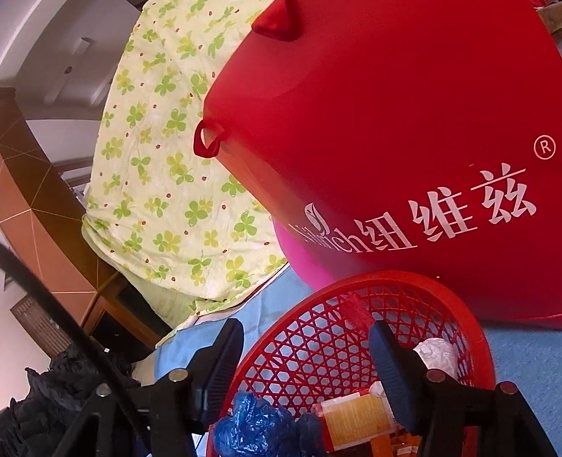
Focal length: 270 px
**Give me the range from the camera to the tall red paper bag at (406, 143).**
11.8 cm

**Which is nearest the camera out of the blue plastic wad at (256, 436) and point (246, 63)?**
point (246, 63)

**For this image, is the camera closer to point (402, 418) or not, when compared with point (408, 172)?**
yep

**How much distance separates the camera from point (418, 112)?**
10.3 cm

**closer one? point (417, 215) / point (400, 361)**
point (400, 361)

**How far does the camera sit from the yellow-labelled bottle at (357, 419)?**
15.8 cm

